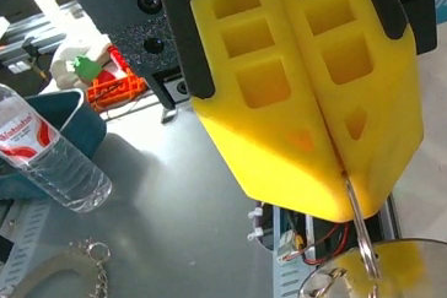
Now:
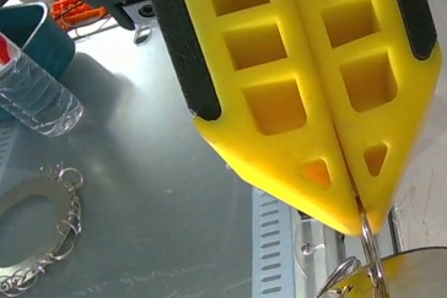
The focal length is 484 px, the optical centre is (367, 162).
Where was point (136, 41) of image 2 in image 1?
[163, 121]
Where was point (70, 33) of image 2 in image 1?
[102, 115]
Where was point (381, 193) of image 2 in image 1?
moved
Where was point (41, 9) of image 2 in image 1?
[77, 94]
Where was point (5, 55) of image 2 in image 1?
[46, 138]
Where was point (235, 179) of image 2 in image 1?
[256, 250]
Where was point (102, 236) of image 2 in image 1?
out of view
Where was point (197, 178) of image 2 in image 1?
[219, 250]
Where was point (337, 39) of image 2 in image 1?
moved
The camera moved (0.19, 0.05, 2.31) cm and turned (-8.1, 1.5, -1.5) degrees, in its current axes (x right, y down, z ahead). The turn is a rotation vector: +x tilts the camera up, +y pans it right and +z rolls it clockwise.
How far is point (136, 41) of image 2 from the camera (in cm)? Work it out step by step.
In image 1: (163, 121)
Lens distortion: small
Without the rotation = (163, 121) rotated by (8.1, -1.5, 1.5) degrees = (145, 44)
Shift in x = 145 − 136 = 9 px, too small to triangulate
Depth ≈ 67.2 cm
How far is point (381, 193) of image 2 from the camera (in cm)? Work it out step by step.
In image 1: it moved, so can't triangulate
Depth ≈ 9.7 cm
